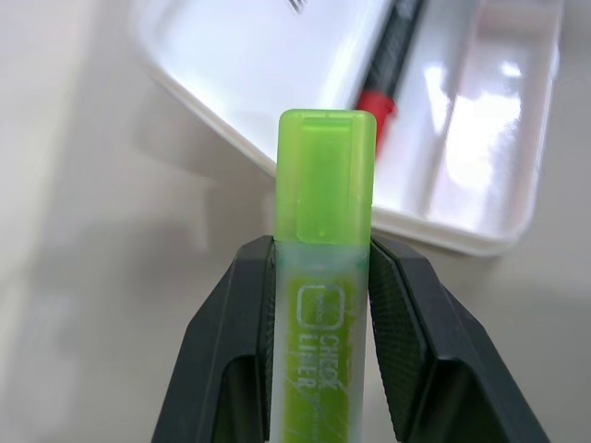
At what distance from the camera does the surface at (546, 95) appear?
Its depth is about 0.174 m.
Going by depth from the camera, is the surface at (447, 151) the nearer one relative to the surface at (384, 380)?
No.
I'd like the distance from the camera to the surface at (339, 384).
Estimated at 0.087 m.
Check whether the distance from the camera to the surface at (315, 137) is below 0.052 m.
No.
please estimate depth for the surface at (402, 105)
About 0.182 m.
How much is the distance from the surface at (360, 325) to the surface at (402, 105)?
My estimate is 0.131 m.
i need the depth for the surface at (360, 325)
It's about 0.089 m away.
